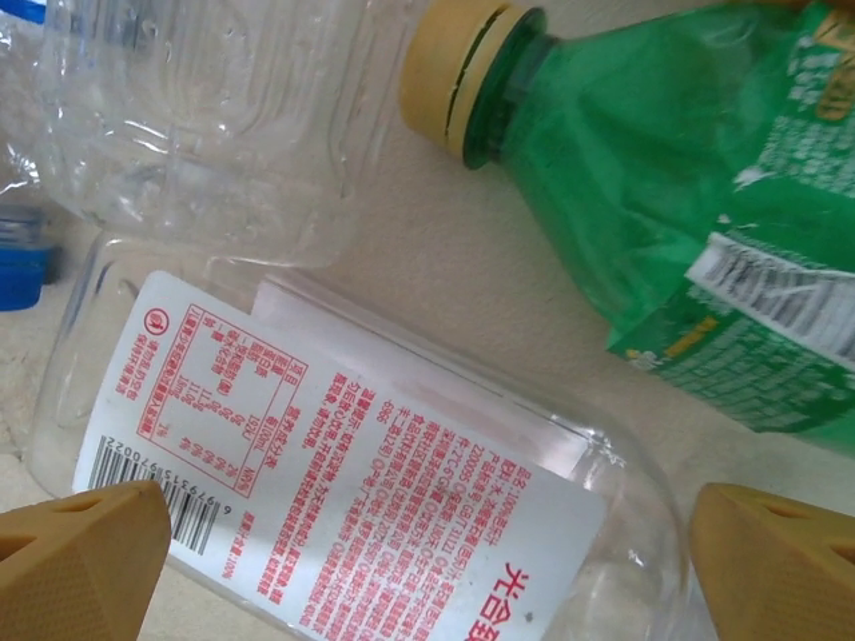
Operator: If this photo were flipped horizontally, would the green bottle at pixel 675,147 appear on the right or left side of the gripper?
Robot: Left.
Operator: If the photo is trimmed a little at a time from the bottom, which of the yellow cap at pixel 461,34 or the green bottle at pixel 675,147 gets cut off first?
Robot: The green bottle.
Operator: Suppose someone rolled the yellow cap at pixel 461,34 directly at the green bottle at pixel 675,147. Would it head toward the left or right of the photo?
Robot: Right.
